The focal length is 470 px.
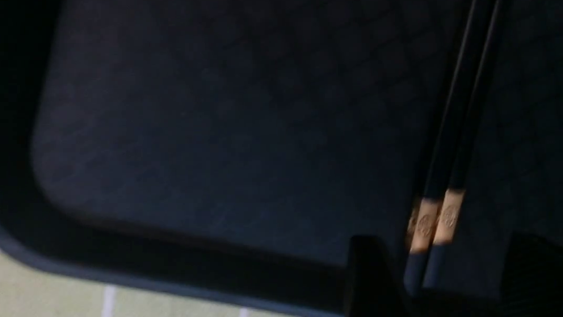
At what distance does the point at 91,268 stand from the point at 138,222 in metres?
0.02

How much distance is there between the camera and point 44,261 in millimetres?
145

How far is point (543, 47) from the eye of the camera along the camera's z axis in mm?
159

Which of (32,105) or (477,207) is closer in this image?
(32,105)

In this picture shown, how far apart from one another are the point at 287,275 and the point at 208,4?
0.10 m

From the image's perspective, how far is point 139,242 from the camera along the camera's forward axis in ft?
0.52

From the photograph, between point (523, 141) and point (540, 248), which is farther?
point (523, 141)

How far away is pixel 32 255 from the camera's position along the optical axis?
0.472 ft

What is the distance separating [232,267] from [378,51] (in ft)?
0.29

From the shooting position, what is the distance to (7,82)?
129 mm

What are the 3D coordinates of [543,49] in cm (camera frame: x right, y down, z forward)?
(8.6, -3.6, 16.0)

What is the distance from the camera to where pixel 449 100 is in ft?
0.53

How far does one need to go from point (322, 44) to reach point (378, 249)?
69 mm

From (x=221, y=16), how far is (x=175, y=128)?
0.122 feet

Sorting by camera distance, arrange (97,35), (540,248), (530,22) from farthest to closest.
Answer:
(530,22) → (97,35) → (540,248)

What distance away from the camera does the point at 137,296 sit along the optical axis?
0.17m

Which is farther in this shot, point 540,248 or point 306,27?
point 306,27

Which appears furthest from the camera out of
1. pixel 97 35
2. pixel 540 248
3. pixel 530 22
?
pixel 530 22

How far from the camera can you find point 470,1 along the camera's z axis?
151mm

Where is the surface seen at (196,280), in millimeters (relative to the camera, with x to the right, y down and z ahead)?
(-28, 41, 158)

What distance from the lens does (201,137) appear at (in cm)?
15.1

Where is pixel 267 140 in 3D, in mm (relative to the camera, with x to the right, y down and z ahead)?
(-5, -6, 155)
